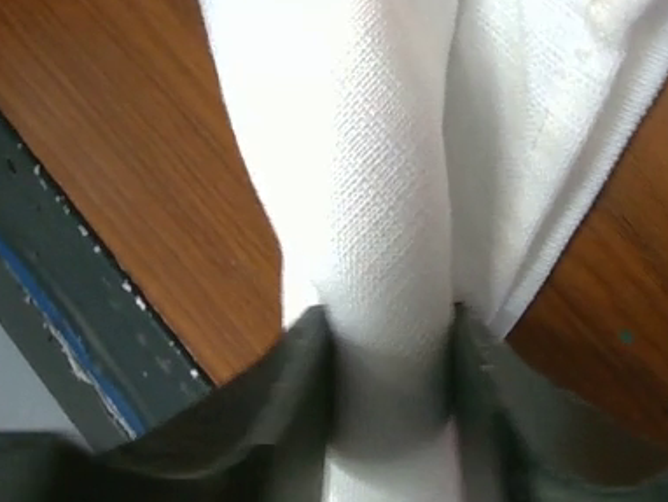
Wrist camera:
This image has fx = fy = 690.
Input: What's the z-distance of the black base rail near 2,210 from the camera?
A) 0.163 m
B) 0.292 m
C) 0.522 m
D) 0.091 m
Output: B) 0.292 m
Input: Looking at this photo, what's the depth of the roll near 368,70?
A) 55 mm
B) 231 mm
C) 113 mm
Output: C) 113 mm
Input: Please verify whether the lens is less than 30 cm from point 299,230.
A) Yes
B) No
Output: A) Yes
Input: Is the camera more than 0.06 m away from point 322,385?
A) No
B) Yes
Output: B) Yes
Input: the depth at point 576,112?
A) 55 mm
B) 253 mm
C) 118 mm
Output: C) 118 mm
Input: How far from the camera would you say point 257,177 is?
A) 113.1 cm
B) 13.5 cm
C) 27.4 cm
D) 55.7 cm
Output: B) 13.5 cm
